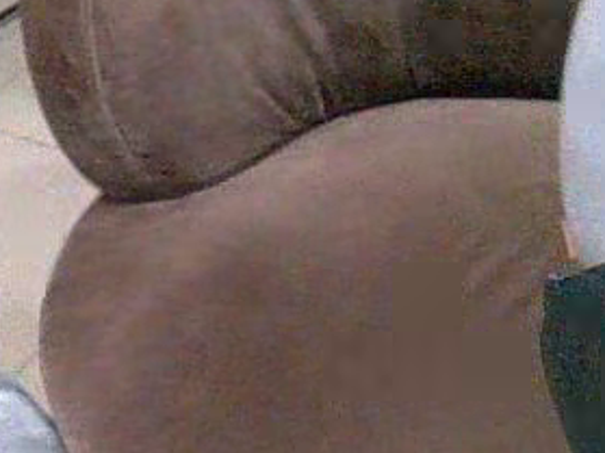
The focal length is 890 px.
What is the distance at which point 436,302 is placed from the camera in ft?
1.958

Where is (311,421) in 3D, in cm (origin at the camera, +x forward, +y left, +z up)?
(54.5, -0.5, -12.0)

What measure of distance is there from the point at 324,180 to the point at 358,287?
0.147 metres

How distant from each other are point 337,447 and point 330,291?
0.122 m

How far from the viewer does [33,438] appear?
0.611 metres

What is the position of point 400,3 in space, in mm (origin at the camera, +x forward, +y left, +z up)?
(770, -82, 191)

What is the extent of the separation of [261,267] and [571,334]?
0.548m

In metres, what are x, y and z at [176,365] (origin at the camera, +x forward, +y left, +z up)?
(0.598, 0.086, -0.095)

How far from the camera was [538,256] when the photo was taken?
623 millimetres

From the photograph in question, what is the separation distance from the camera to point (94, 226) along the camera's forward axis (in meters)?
0.762

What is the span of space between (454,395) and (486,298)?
81 mm

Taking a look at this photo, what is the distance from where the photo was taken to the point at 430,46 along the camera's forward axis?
795 mm

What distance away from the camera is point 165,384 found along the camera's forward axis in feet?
1.942

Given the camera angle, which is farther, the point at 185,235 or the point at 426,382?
the point at 185,235

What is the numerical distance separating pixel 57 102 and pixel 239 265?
0.205 metres

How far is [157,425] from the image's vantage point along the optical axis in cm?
57.4

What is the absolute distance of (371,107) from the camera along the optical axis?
82.9 centimetres

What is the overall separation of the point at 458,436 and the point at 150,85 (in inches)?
13.99

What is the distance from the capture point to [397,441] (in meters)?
0.529
